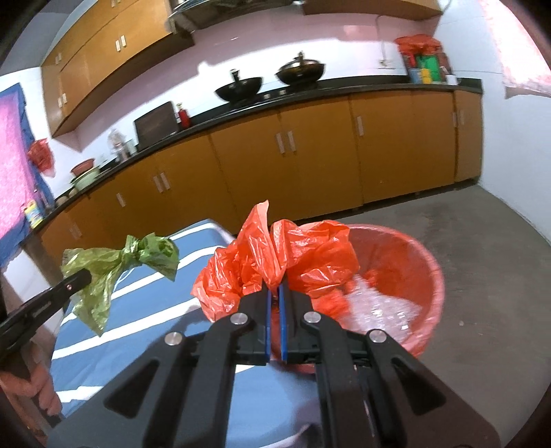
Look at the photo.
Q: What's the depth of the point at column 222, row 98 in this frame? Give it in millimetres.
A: 1129 millimetres.
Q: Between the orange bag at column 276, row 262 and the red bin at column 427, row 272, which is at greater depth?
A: The red bin.
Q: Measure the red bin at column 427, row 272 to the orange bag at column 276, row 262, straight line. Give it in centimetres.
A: 26.8 centimetres.
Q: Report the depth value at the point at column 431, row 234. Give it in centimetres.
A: 91.9 centimetres.
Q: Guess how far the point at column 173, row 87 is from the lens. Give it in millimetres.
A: 1302 millimetres.
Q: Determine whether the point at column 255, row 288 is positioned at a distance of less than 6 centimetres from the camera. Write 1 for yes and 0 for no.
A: 0
